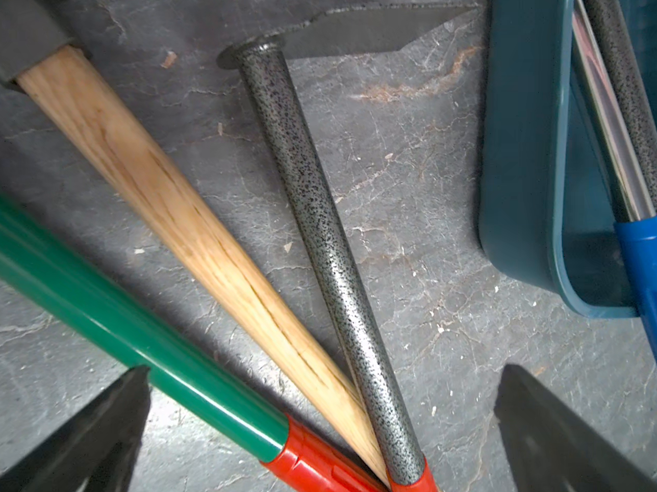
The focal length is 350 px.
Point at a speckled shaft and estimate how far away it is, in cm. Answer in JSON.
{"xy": [264, 70], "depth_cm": 15.5}
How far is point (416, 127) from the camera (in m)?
0.248
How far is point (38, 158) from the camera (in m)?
0.153
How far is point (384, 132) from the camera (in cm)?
23.5
